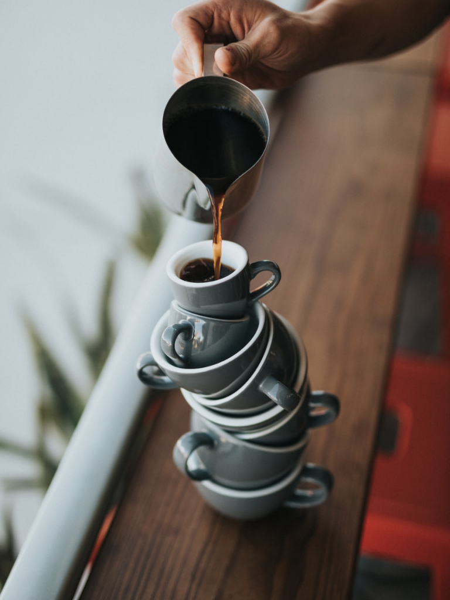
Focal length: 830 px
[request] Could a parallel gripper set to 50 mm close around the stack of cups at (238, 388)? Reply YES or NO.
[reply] NO.
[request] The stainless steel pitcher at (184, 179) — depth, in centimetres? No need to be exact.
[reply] 61 cm.
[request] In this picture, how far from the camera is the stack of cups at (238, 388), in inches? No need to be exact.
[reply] 24 in.
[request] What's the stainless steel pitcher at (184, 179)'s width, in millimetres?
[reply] 80 mm.
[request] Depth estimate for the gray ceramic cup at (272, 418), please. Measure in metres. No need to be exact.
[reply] 0.63 m.
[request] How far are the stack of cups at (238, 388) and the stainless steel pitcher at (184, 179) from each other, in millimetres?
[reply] 159 mm.
